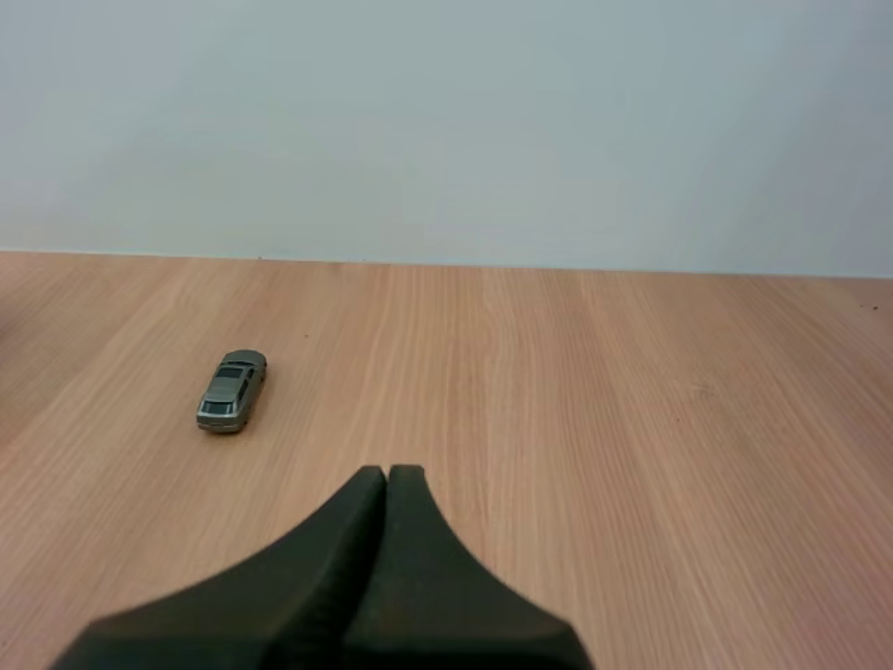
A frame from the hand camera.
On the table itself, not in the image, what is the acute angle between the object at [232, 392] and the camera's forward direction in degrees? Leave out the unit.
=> 1
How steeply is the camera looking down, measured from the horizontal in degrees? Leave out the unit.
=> 34
